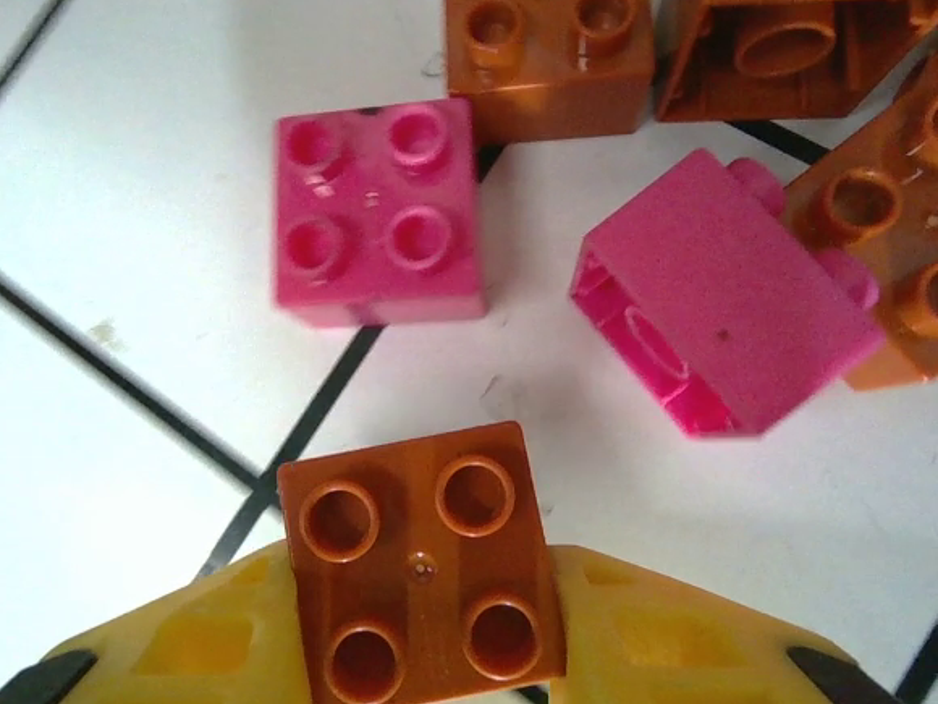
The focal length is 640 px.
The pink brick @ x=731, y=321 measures 3 centimeters across.
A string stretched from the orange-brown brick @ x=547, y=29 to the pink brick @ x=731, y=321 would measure 5 centimeters.
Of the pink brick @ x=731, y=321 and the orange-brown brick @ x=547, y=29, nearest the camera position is the pink brick.
